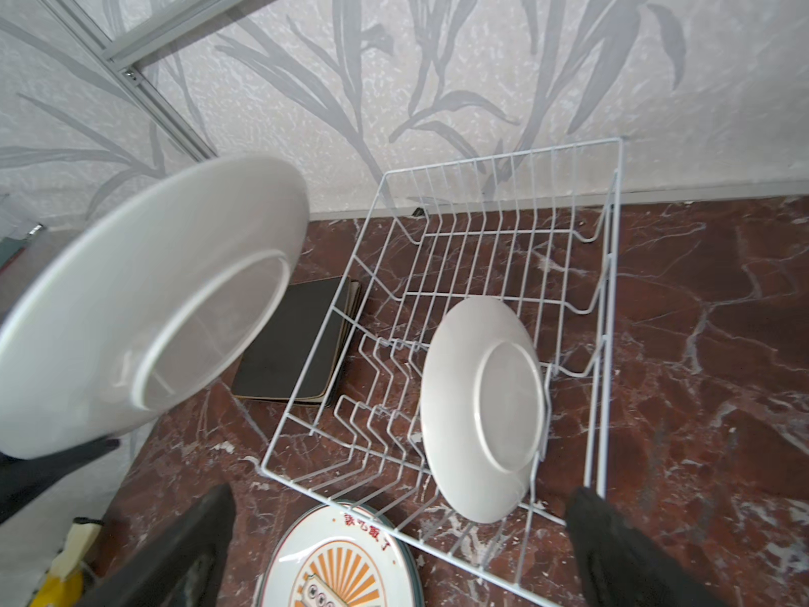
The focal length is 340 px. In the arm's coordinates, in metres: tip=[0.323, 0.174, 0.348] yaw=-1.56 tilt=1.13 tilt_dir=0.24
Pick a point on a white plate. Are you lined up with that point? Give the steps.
White plate: at (483, 405)
Spot straight below the gripper: (532, 544)
Offset right in the picture ≈ -0.003 m
Offset up in the picture ≈ 0.088 m
Picture right, in the arm's axes = (cos(yaw), sin(yaw)) = (cos(-1.56), sin(-1.56)) = (0.011, -1.000)
Picture up, in the arm's axes = (-sin(yaw), cos(yaw)) = (1.000, 0.011)
Move = offset right · picture right + offset up · picture up = -0.003 · (0.011, -1.000) + 0.088 · (1.000, 0.011) = (0.088, 0.004) m
New position = tip + move = (0.323, 0.174) + (0.088, 0.004) = (0.411, 0.178) m
Distance to move = √(0.088² + 0.004²) = 0.088 m
Lined up (within 0.02 m)? 0.088 ≥ 0.02, so no
